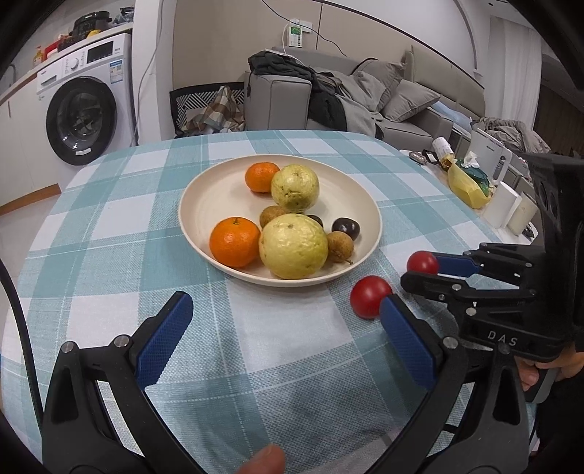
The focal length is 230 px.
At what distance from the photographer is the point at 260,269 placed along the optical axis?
6.89 inches

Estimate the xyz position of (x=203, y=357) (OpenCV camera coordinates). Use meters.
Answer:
(-0.054, 0.084, 0.121)

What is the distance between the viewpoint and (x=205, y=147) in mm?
357

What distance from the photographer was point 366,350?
13.4 cm

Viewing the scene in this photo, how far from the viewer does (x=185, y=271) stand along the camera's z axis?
17.0 centimetres

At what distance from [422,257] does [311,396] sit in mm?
131

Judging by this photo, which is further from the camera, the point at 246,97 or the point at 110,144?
the point at 246,97

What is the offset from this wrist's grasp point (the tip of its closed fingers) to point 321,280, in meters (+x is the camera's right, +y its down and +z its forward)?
(0.024, 0.000, 0.017)

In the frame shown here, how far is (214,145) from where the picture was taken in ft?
1.200

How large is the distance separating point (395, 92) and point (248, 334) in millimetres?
1627

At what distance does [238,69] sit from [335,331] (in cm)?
166.7

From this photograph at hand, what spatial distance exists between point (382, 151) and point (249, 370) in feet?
1.540

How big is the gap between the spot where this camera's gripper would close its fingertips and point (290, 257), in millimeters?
19

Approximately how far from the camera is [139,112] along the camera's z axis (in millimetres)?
826

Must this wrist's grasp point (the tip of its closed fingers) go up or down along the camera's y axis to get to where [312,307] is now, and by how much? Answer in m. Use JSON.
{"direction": "down", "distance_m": 0.024}

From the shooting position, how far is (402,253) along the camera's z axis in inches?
8.29

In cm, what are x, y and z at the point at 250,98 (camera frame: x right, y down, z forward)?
(-21.3, -75.6, 114.9)

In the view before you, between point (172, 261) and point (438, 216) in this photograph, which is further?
point (438, 216)

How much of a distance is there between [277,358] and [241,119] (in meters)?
1.578

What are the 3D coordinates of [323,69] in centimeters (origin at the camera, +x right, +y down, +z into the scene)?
(25.2, -109.3, 124.8)

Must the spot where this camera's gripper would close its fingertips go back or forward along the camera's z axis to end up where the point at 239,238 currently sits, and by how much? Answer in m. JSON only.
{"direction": "forward", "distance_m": 0.027}

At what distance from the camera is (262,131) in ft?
1.426

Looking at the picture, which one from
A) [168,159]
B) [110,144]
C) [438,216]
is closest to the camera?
[438,216]

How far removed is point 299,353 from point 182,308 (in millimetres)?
81

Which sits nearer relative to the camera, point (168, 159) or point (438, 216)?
point (438, 216)

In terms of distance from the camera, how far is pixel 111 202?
8.88 inches

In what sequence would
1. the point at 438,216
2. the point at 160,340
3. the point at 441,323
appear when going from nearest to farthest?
the point at 160,340
the point at 441,323
the point at 438,216
